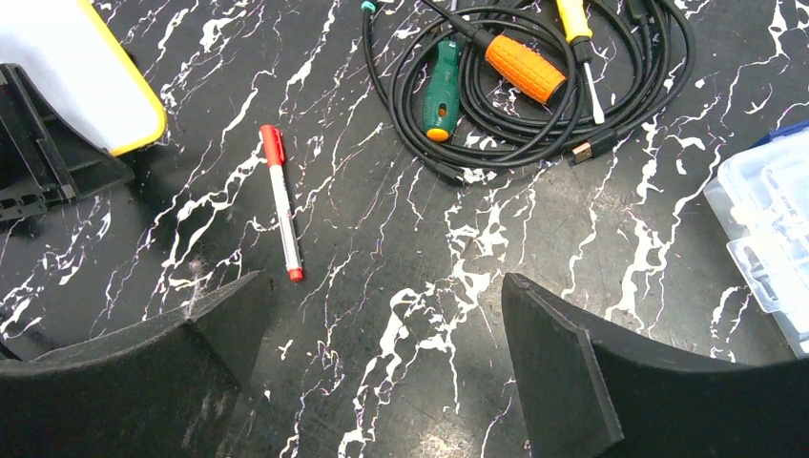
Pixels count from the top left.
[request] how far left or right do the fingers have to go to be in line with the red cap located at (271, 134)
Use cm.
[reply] Roughly 10.5 cm left for the red cap located at (271, 134).
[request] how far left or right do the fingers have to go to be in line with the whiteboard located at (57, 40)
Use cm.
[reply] Roughly 25.6 cm left for the whiteboard located at (57, 40).
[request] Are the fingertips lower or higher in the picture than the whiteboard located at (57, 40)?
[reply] In the picture, the fingertips appear lower than the whiteboard located at (57, 40).
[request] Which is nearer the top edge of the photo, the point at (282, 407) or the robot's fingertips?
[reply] The robot's fingertips are closer to the top edge than the point at (282, 407).
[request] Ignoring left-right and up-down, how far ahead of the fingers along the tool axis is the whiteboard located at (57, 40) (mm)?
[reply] Around 236 mm to go.
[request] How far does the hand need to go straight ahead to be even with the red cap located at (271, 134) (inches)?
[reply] About 8.4 in along the axis.
